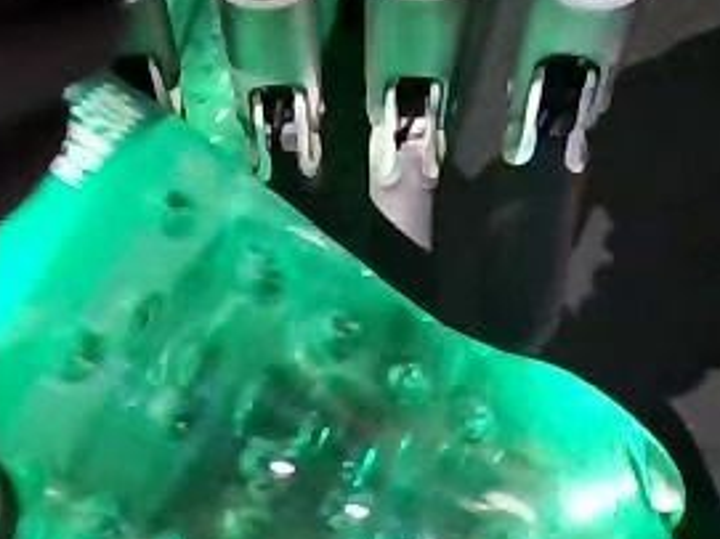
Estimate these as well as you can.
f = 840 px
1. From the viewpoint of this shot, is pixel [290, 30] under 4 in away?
no
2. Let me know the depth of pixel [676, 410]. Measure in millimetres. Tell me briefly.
Pixel [676, 410] sits 159 mm from the camera.
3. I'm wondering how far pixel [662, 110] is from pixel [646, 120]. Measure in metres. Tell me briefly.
The 3D distance between pixel [646, 120] and pixel [662, 110] comes to 0.003 m.
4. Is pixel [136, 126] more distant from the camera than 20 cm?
no
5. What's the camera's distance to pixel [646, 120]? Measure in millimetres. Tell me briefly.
The depth of pixel [646, 120] is 185 mm.
